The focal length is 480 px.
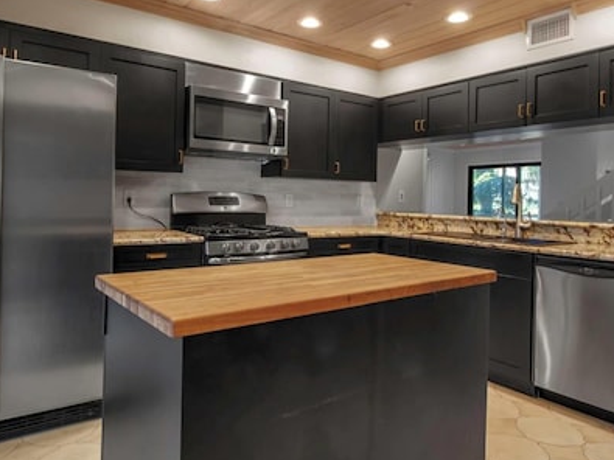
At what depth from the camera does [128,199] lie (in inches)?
131

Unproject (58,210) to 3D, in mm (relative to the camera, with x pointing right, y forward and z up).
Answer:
(-1238, 2395, 103)

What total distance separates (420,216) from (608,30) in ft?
6.58

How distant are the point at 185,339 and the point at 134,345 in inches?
12.8

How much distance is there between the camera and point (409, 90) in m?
4.11

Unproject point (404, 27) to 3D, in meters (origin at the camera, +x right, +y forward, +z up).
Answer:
(0.73, 3.42, 1.51)

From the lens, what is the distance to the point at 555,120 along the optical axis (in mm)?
3045

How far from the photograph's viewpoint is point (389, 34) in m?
3.60

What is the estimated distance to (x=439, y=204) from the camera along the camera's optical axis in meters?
4.15

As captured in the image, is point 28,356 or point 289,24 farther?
point 289,24

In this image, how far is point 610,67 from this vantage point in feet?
9.08

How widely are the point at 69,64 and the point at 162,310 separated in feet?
7.70

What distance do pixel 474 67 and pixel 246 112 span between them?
180 centimetres

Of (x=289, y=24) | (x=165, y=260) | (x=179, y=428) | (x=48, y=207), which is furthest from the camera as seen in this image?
(x=289, y=24)

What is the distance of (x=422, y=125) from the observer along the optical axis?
3934 millimetres

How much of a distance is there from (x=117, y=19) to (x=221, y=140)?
3.32 feet

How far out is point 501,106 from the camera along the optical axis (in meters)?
3.37

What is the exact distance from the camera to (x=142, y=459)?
134cm

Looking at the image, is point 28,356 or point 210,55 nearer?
point 28,356

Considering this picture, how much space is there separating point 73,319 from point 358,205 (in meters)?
2.73

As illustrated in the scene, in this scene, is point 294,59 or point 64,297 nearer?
point 64,297

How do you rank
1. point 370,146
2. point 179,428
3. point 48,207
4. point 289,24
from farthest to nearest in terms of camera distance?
1. point 370,146
2. point 289,24
3. point 48,207
4. point 179,428

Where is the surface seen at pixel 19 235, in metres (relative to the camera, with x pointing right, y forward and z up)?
(-1.37, 2.31, -0.02)
